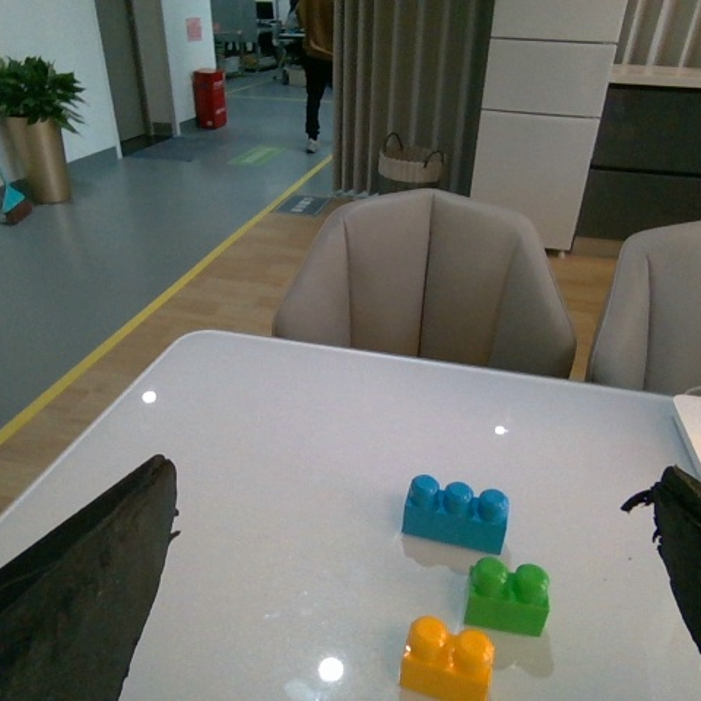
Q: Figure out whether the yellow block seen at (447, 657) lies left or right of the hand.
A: right
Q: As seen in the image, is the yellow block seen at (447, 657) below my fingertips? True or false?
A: True.
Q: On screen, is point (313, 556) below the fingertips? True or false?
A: True.
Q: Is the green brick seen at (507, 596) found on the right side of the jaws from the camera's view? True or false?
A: True.
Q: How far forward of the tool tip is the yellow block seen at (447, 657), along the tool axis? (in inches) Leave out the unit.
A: 6.7
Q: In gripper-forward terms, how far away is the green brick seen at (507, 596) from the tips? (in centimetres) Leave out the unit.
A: 22.5
